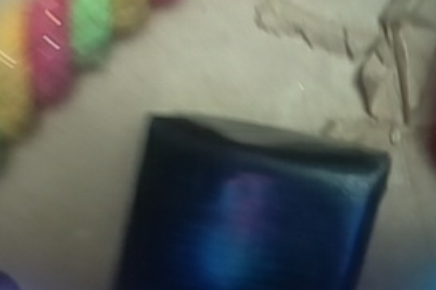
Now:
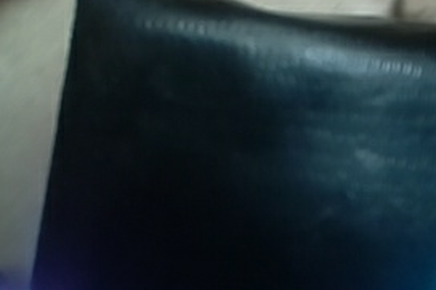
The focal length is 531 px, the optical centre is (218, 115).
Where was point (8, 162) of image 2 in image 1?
[114, 132]
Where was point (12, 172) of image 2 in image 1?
[115, 138]
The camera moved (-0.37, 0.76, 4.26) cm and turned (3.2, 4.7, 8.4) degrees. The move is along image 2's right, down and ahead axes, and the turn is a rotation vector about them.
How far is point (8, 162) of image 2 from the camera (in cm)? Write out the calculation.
Same point in image 1: (114, 132)
Lens distortion: small
Without the rotation = (114, 132) rotated by (-3.2, -4.7, -8.4) degrees = (73, 181)
Shift in x = 73 - 8 = 65 px
Pixels from centre = 73 - 218 = -145 px
Depth = (focal length × move right - pixels from centre × move ahead) / shift = (531 × (-0.37) - (-145) × 4.26) / 65 = (-196.47 - (-617.7)) / 65 = 421.23 / 65 = 6.5 cm
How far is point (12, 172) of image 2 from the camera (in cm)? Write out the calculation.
Same point in image 1: (115, 138)
Lens distortion: small
Without the rotation = (115, 138) rotated by (-3.2, -4.7, -8.4) degrees = (75, 187)
Shift in x = 75 - 12 = 63 px
Pixels from centre = 75 - 218 = -143 px
Depth = (focal length × move right - pixels from centre × move ahead) / shift = (531 × (-0.37) - (-143) × 4.26) / 63 = (-196.47 - (-609.18)) / 63 = 412.71 / 63 = 6.6 cm
